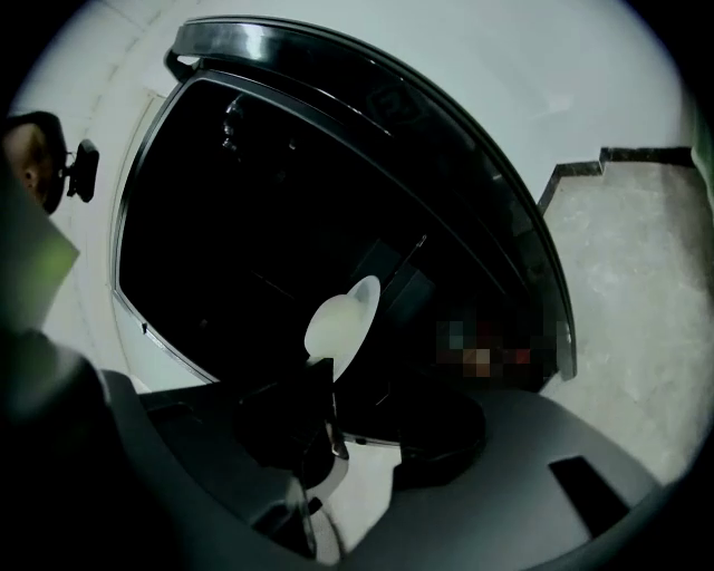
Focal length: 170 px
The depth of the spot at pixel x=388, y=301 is 44.4 cm.
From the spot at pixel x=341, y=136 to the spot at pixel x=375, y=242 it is 30.0 cm.
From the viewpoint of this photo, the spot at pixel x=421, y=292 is 44.7 cm away.
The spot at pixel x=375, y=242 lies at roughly 40.1 cm from the camera.
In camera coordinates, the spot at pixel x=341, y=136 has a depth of 10.8 cm.
